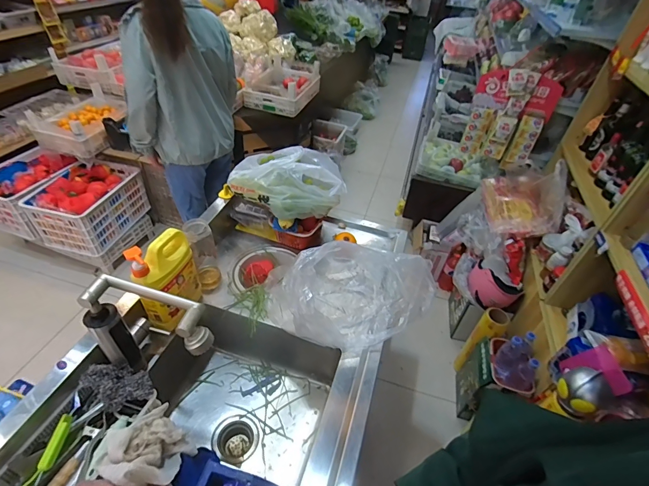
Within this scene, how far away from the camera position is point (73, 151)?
1.808m

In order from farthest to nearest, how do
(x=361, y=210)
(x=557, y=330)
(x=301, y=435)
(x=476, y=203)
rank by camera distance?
(x=361, y=210) > (x=476, y=203) > (x=557, y=330) > (x=301, y=435)

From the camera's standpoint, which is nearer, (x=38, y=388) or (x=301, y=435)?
(x=38, y=388)

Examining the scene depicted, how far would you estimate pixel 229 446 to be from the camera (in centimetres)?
90.0

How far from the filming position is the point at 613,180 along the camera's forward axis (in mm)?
1256

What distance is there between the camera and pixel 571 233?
139.9cm

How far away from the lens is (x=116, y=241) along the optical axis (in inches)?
73.77

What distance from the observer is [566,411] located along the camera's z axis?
0.929 meters

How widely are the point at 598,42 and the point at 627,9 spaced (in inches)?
6.79

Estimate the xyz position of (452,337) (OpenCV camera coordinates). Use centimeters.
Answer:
(64.5, 47.8, 178.2)

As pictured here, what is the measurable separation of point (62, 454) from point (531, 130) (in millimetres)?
1920

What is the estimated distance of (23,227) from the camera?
1.809 meters

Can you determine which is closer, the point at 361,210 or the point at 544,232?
the point at 544,232

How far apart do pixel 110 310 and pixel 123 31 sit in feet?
3.255

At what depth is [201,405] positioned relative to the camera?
36.16 inches

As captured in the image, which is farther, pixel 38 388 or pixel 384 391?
pixel 384 391

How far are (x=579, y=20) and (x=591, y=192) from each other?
71.6 centimetres

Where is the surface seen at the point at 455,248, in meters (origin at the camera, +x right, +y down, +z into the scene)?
(0.737, 0.032, 1.980)

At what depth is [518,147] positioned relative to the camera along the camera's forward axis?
1.689 m

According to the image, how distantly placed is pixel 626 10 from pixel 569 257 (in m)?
0.969

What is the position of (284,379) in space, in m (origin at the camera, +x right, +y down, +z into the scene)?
(-0.112, 0.379, 0.982)

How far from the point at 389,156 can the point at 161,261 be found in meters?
2.298

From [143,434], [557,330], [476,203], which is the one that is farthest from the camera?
[476,203]
